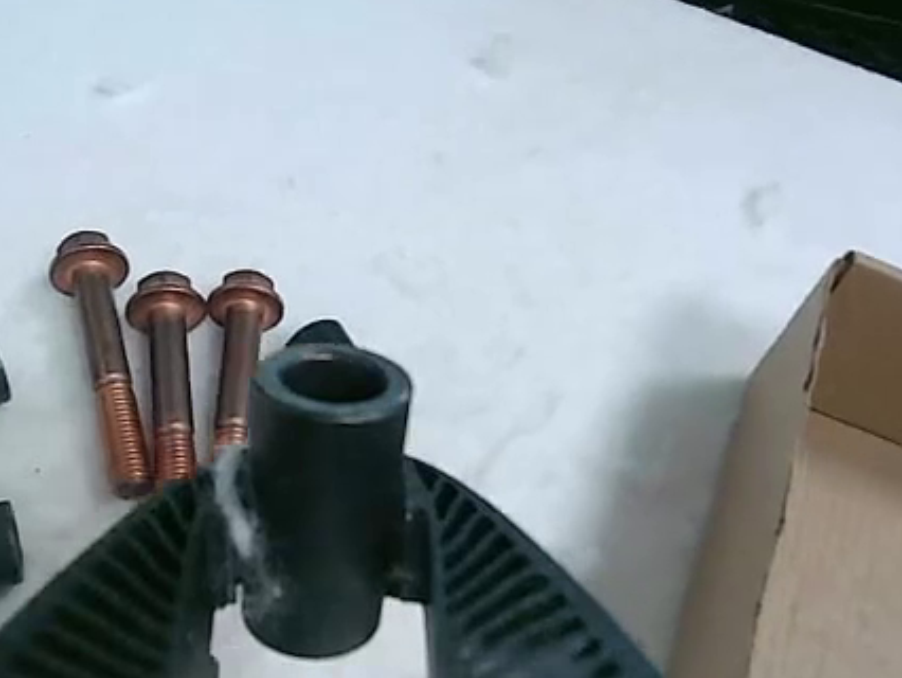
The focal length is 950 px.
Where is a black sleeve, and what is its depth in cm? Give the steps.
Location: (329, 439)
Edge pixels: (243, 486), (406, 495)
Apparent span = √((406 − 243)² + (495 − 486)²) = 163 px
True span ≈ 2.2 cm
Distance = focal length × true span ÷ apparent span = 950 × 2.2 ÷ 163 = 12.8 cm
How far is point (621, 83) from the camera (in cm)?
38.8
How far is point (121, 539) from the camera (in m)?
0.116
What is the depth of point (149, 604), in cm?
10.6
